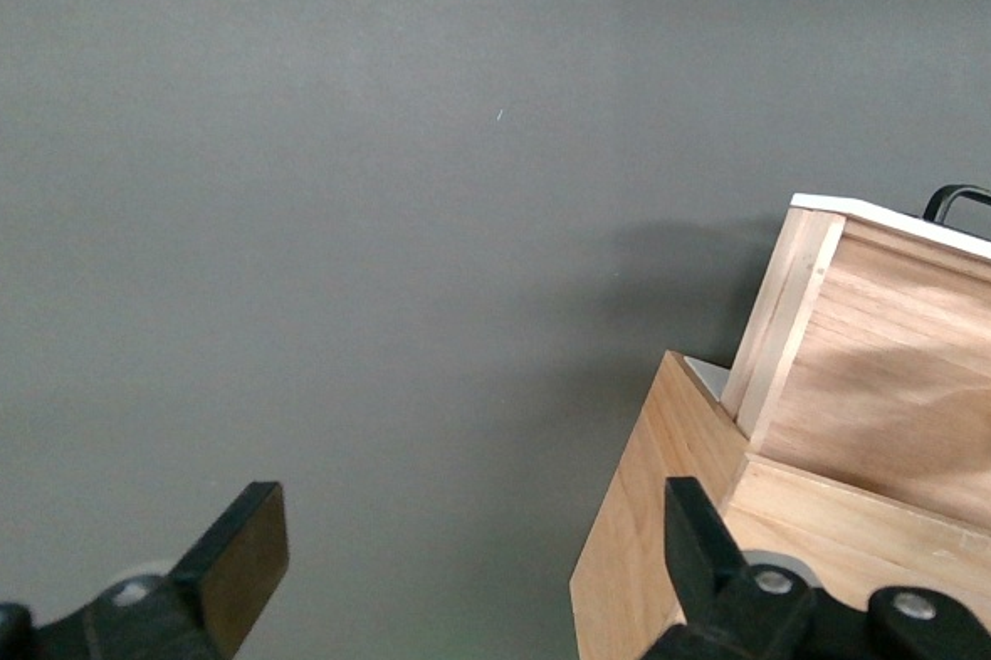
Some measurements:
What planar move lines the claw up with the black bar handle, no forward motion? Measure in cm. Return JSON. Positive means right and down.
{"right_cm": 28.3, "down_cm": -9.2}
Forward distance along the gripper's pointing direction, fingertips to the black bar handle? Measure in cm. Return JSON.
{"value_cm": 25.6}
